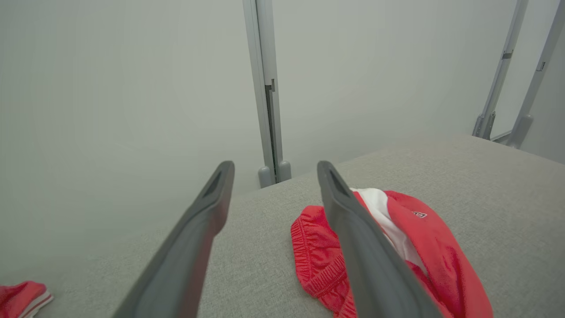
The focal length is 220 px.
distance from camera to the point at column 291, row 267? approximately 23.9 cm
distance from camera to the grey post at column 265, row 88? approximately 58.7 cm
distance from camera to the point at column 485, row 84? approximately 94.9 cm
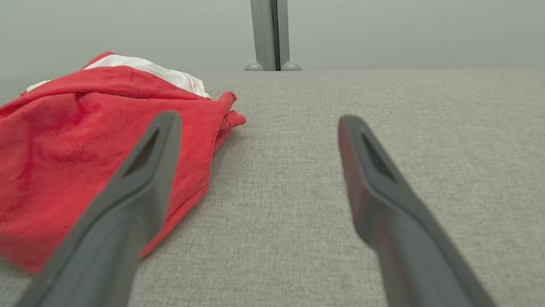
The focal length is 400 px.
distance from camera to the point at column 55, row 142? approximately 21.0 cm
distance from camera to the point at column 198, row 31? approximately 70.8 cm
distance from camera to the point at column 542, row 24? approximately 62.2 cm
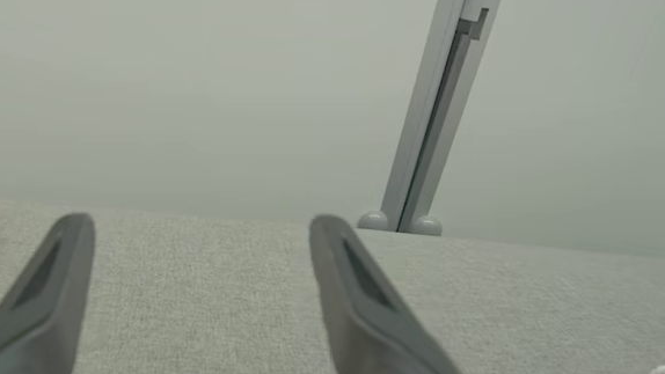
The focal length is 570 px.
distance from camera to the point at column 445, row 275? approximately 39.5 cm
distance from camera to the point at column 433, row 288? approximately 37.1 cm
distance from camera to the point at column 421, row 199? approximately 76.3 cm
